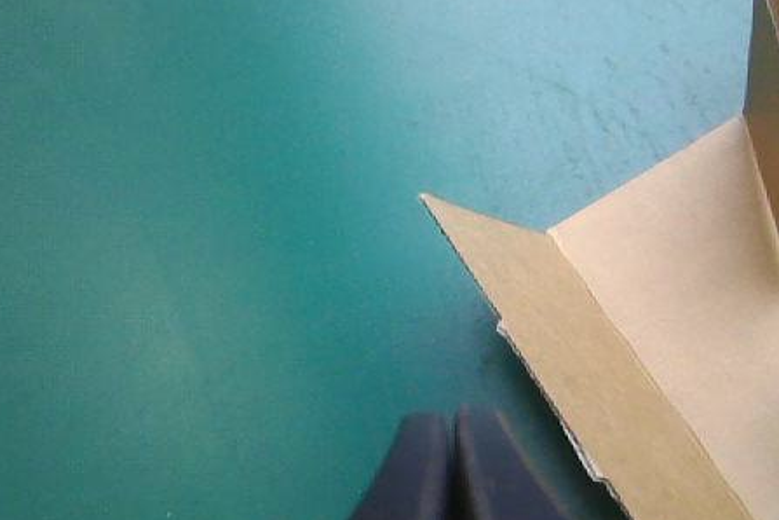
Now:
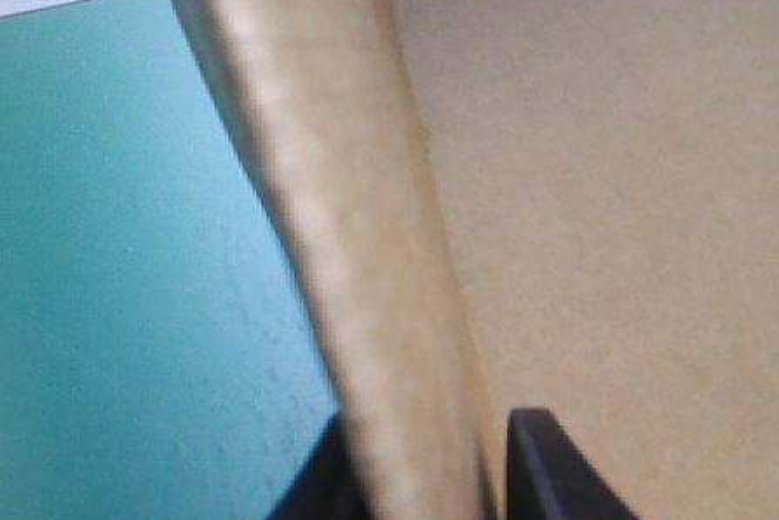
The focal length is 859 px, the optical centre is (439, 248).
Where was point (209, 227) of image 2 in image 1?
out of view
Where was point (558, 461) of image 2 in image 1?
on the gripper
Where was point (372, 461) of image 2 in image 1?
moved
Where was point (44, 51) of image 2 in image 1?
out of view
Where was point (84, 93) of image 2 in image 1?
out of view
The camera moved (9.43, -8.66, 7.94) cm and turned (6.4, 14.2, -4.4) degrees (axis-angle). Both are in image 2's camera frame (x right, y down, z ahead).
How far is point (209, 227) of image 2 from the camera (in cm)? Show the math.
Match in image 1: out of view, so can't triangulate
Estimated depth: about 39.8 cm
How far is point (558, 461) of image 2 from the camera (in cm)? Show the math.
Match in image 1: it moves with the camera, so can't triangulate
Estimated depth: about 9.9 cm
